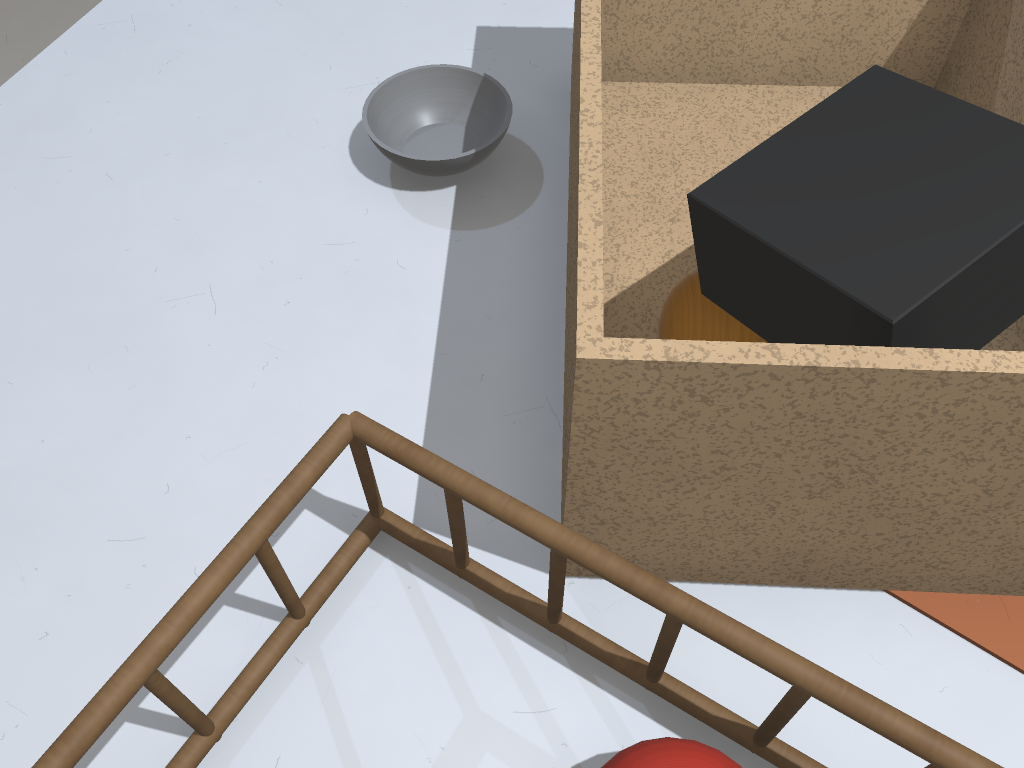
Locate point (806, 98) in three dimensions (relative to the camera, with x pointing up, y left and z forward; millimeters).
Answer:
(197, -203, 617)

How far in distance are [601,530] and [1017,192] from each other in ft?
0.674

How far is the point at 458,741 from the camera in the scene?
14.96 inches

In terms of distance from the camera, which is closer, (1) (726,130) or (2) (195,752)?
(2) (195,752)

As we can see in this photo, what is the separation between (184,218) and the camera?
56.5 cm

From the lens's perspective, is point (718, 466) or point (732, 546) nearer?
point (718, 466)

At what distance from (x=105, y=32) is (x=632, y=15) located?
40.2cm

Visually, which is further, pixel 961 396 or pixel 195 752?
pixel 195 752

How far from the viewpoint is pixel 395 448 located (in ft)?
1.158

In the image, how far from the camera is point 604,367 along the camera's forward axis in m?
0.284

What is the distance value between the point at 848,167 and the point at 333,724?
1.042 ft

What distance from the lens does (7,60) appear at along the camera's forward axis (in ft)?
6.273

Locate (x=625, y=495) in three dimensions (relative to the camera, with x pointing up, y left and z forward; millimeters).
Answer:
(-44, -45, 353)

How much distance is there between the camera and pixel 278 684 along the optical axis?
1.296 feet

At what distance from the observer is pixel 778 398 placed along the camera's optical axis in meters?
0.293

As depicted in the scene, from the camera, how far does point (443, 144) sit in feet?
1.957

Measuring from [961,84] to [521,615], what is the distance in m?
0.447
